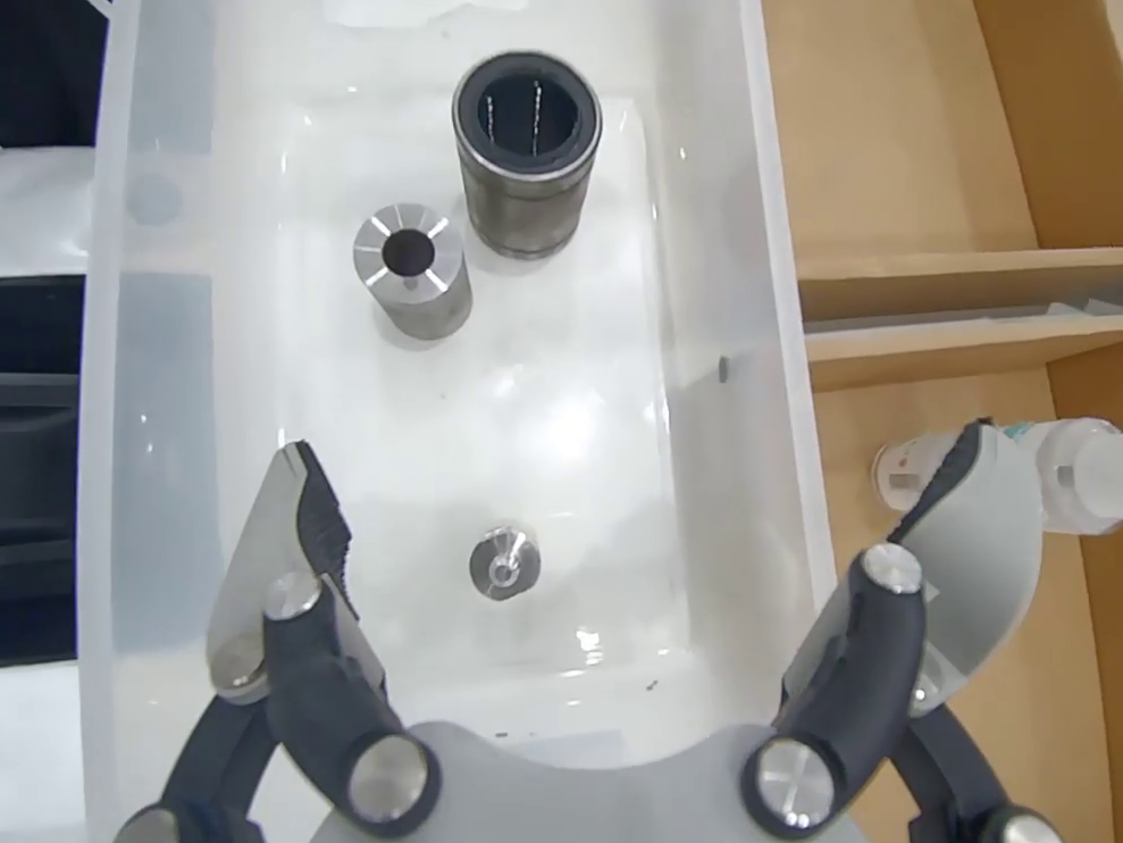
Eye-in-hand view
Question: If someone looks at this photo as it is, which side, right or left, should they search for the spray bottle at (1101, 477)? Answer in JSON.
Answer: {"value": "right"}

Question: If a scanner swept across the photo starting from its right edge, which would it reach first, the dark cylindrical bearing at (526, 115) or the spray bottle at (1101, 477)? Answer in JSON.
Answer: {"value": "the spray bottle"}

